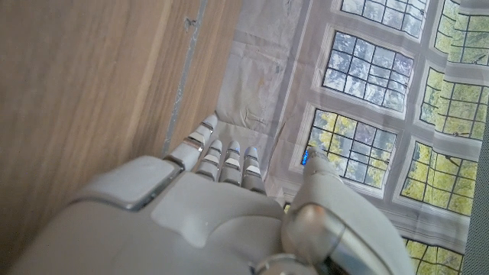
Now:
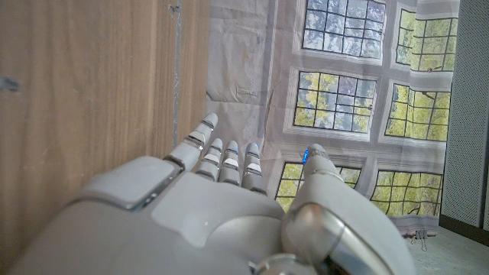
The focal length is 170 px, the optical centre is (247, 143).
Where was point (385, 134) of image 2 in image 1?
[401, 194]
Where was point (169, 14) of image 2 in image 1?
[183, 26]
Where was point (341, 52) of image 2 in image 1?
[363, 98]
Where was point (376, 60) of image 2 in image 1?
[398, 113]
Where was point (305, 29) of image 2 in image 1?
[327, 68]
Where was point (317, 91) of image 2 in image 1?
[332, 133]
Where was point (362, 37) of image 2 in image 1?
[386, 87]
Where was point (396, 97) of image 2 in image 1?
[417, 156]
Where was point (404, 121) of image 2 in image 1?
[424, 184]
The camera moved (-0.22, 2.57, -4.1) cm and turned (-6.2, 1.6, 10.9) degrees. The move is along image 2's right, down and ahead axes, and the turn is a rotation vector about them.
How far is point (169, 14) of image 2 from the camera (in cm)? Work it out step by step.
Match in image 1: (183, 26)
Lens distortion: small, but non-square pixels can throw off triangulation
Estimated depth ≈ 23.2 cm
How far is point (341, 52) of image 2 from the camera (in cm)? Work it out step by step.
Match in image 1: (363, 98)
Lens distortion: small, but non-square pixels can throw off triangulation
Estimated depth ≈ 54.7 cm
